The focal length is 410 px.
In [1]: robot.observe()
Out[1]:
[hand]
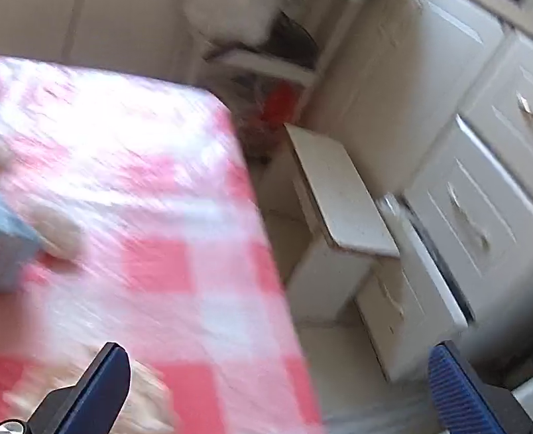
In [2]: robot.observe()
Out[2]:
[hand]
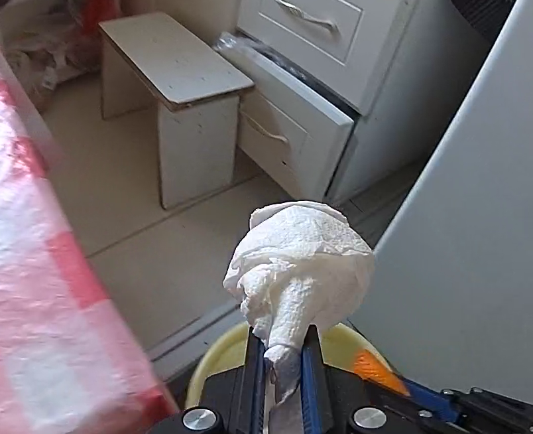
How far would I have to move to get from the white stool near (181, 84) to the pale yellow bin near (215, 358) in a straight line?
46.5 centimetres
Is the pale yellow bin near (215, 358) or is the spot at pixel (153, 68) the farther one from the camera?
the spot at pixel (153, 68)
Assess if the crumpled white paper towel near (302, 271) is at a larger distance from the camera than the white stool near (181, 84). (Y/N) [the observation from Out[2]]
N
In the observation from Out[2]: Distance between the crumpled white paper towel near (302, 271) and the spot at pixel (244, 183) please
78.3 centimetres
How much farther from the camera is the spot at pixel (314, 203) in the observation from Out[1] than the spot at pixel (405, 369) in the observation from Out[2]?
23.8 centimetres
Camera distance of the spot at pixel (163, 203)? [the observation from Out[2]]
79.5 centimetres
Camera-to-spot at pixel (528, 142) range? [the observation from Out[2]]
30.1 centimetres
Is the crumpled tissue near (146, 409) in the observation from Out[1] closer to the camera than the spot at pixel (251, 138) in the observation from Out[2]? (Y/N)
Y
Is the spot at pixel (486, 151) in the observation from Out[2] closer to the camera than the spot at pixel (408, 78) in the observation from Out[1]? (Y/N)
Y
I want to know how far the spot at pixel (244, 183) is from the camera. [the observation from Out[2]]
89.7 centimetres
